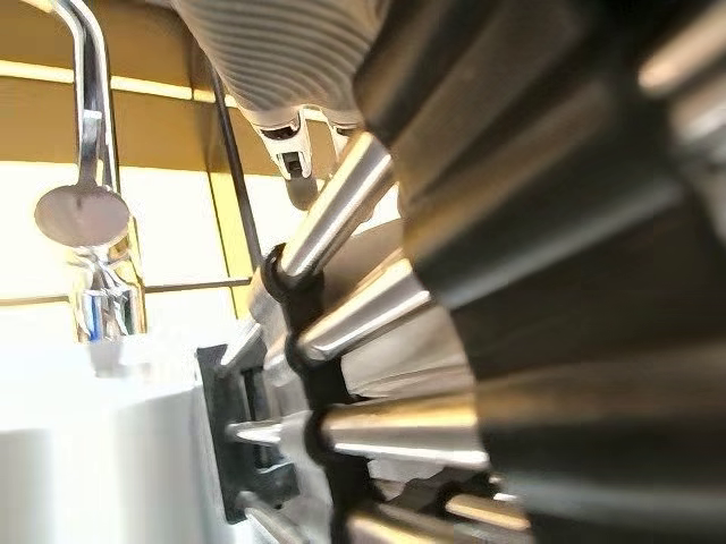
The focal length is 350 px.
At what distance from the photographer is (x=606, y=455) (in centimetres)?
4.7

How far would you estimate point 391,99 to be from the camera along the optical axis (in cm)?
6.4

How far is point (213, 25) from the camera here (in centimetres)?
8.3

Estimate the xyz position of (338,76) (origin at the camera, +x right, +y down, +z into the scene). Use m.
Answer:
(-0.009, -0.060, 0.099)

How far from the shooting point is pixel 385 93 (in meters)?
0.064

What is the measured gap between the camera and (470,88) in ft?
0.189

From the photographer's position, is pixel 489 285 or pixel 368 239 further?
pixel 368 239

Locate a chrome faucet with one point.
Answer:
[90,217]

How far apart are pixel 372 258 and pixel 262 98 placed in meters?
0.062

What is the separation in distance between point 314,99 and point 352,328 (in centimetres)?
7.6

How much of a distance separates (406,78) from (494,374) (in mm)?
54

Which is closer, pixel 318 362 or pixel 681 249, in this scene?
pixel 681 249

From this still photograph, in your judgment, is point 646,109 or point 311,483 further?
point 311,483

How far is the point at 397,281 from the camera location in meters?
0.068

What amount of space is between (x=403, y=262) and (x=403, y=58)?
1.36 inches

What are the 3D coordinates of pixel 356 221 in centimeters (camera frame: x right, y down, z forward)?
(-0.3, -1.6, 8.2)

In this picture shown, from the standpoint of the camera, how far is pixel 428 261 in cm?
6.3

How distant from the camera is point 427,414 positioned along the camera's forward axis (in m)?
0.064
